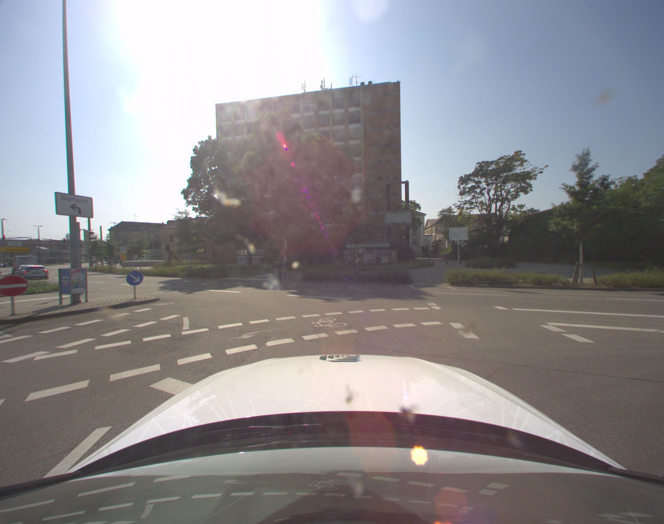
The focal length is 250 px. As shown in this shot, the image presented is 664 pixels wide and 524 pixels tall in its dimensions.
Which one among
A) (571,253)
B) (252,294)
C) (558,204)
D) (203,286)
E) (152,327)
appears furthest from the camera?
(571,253)

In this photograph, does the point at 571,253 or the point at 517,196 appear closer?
the point at 571,253

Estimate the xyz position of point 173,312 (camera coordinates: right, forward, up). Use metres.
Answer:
(-5.04, 7.69, -1.57)

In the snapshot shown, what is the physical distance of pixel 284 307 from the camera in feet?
26.7

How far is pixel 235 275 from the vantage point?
82.4ft

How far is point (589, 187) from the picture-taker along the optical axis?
1273cm

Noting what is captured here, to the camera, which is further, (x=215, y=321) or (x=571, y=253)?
(x=571, y=253)

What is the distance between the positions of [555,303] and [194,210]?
3654 centimetres

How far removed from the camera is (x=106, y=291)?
13565mm

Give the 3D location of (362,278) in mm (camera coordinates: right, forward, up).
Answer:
(1736, 16675, -1203)

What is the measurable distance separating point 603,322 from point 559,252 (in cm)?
2727

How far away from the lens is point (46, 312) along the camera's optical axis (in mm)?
7304

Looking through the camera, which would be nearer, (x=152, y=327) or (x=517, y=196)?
(x=152, y=327)

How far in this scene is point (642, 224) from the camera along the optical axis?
1765 centimetres

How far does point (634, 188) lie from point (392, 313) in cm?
2306

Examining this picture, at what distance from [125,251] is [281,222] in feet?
68.5

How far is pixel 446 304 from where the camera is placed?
8331 millimetres

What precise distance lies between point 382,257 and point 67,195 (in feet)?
74.4

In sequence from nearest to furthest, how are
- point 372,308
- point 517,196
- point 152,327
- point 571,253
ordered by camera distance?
point 152,327
point 372,308
point 571,253
point 517,196

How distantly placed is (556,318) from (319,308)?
633cm

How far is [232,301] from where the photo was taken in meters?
9.48

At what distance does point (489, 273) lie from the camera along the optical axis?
1401cm

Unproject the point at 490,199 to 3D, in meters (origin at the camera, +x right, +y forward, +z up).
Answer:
(25.28, 40.91, 9.89)
